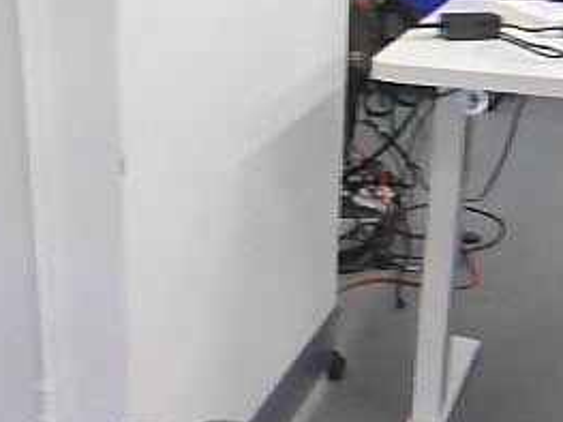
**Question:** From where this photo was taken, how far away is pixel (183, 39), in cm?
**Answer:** 128.0

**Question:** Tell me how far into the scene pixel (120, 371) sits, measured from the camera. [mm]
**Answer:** 1263

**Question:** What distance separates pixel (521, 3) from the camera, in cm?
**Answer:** 181.6

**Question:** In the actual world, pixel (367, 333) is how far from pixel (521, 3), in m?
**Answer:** 0.827

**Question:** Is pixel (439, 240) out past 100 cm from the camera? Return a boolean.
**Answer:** True

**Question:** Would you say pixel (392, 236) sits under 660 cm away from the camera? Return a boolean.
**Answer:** True

